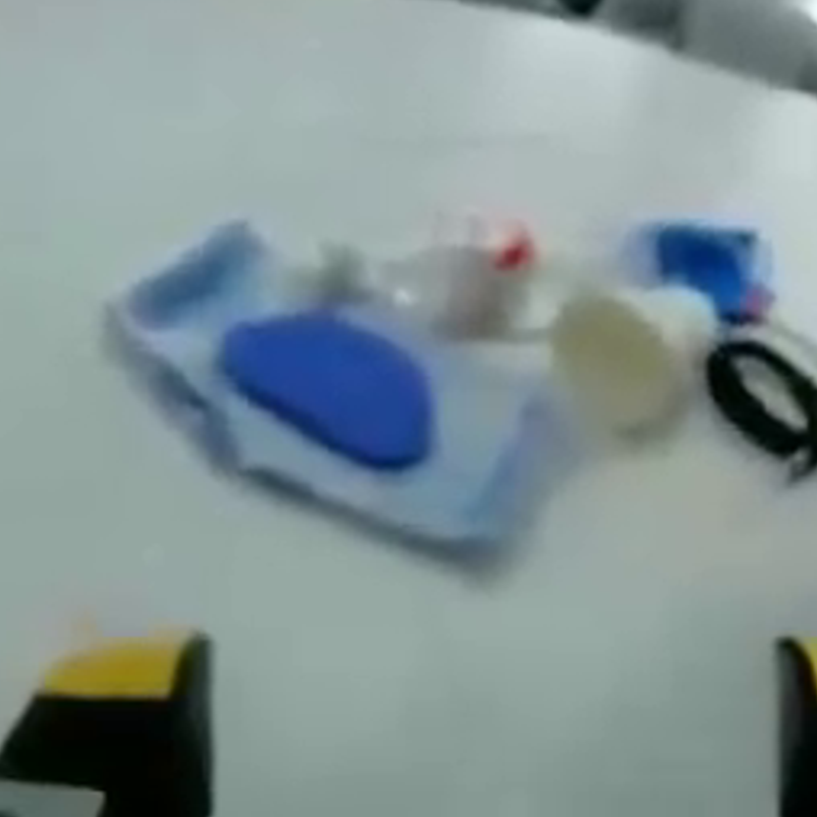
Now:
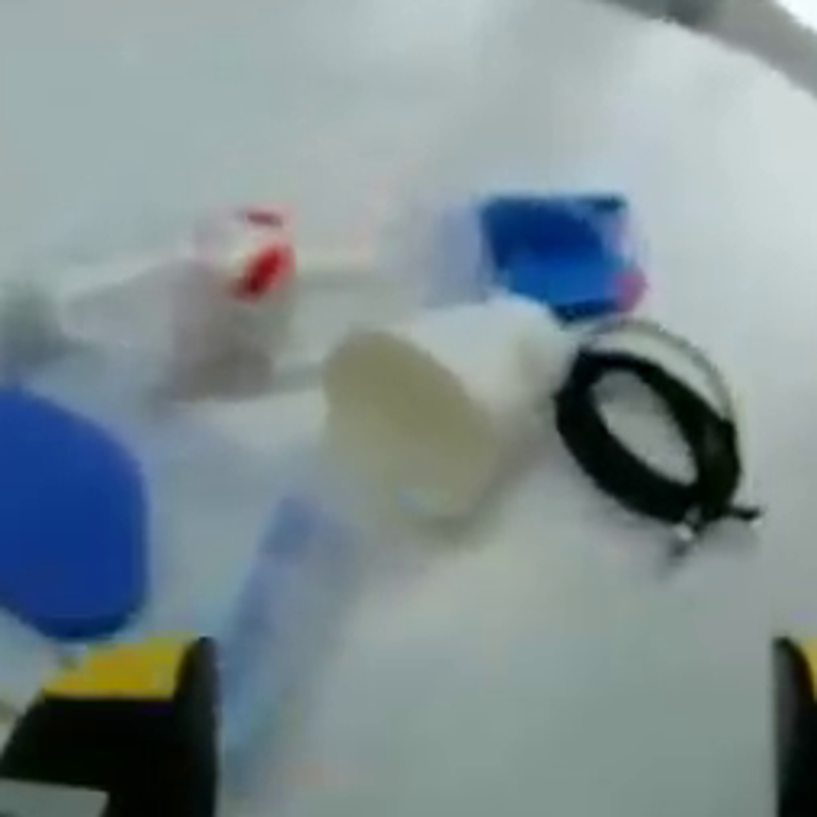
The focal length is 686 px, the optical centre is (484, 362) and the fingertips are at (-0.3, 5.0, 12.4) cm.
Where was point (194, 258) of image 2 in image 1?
[463, 243]
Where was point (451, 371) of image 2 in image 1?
[652, 324]
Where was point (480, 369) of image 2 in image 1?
[668, 328]
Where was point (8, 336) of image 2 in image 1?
[325, 282]
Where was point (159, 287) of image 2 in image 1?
[444, 257]
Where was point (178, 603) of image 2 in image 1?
[454, 455]
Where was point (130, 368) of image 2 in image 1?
[411, 314]
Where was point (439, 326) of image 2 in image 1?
[640, 297]
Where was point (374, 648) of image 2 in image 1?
[581, 505]
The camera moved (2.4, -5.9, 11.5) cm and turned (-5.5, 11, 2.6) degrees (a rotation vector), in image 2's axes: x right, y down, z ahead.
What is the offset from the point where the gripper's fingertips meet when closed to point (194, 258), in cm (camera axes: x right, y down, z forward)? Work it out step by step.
In image 1: (463, 243)
Lens distortion: too large to triangulate
Depth ≈ 22.8 cm
Right of the camera ≈ -10.4 cm
Down from the camera ≈ -3.7 cm
From the fingertips = (right, down, depth) − fingertips = (-10.4, -3.7, 22.8) − (-0.3, 5.0, 12.4) = (-10.1, -8.7, 10.4) cm
If I closed now, would that point be between the fingertips? no
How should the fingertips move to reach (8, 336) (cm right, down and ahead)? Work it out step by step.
In image 1: (325, 282)
Lens distortion: too large to triangulate
Depth ≈ 20.9 cm
Right of the camera ≈ -17.6 cm
Down from the camera ≈ -1.0 cm
From the fingertips = (right, down, depth) − fingertips = (-17.6, -1.0, 20.9) − (-0.3, 5.0, 12.4) = (-17.3, -6.0, 8.5) cm
If I closed now, would that point be between the fingertips? no
